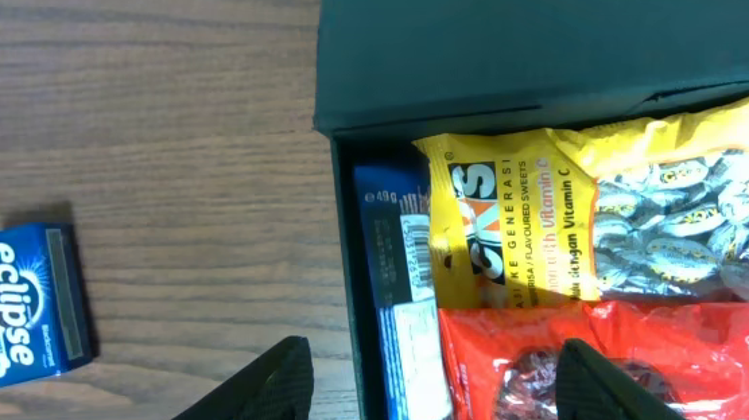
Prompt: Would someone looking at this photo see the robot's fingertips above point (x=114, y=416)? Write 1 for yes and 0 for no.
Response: 1

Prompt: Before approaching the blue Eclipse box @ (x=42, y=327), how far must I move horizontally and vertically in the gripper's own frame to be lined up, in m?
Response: left: 0.191 meters, then down: 0.075 meters

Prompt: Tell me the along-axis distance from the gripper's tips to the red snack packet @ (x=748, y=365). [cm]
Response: 3.5 centimeters

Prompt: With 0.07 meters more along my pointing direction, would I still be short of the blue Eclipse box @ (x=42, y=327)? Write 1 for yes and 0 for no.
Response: 1

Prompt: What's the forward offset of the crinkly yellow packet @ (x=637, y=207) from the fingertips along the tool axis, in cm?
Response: 8.6 centimeters

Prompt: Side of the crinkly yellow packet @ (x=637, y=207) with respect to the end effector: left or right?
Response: right

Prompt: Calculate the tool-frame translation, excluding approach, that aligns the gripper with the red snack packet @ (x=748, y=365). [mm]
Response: right: 105 millimeters, then down: 38 millimeters

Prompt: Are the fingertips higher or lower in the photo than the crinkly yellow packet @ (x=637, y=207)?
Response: lower

